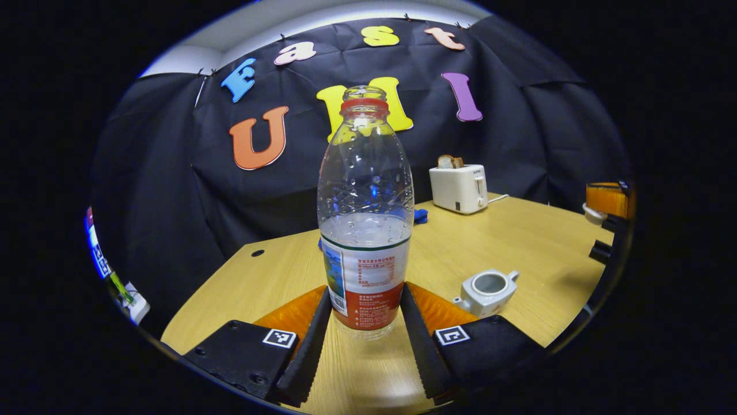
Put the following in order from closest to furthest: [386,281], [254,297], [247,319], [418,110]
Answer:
1. [386,281]
2. [247,319]
3. [254,297]
4. [418,110]

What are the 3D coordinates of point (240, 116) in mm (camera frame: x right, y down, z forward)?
(-552, -468, 556)

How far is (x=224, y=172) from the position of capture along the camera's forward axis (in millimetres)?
578

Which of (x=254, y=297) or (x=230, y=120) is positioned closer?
(x=254, y=297)

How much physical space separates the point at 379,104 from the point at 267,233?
71.9 centimetres

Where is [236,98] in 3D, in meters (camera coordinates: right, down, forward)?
(-0.617, -0.606, 0.541)

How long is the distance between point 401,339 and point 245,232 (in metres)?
0.745

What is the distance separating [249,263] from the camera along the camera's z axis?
45.1 cm

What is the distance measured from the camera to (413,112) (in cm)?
58.5

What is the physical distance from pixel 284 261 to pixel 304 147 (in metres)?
0.435

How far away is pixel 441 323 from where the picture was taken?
0.079 m

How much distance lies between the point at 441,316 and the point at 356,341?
153 mm

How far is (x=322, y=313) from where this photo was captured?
100 millimetres

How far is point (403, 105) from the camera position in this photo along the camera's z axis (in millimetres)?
579

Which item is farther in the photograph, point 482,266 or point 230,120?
point 230,120

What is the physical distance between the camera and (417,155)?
61.9 centimetres

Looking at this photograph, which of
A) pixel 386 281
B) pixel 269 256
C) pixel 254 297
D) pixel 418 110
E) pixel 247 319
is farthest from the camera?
pixel 418 110

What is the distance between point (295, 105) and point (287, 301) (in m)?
0.724

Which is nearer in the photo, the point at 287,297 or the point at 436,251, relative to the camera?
the point at 287,297

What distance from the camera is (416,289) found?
12.2cm

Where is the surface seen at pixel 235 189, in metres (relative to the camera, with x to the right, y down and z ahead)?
(-0.522, -0.100, 0.592)

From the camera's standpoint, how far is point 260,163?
23.16 inches

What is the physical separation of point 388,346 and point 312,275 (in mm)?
245
